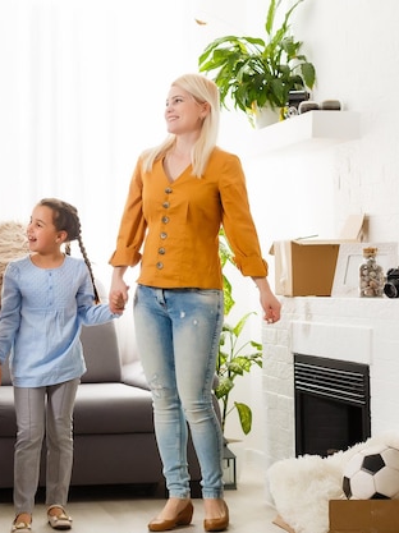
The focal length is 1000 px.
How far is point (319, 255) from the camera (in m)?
3.666
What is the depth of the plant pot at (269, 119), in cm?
428.5
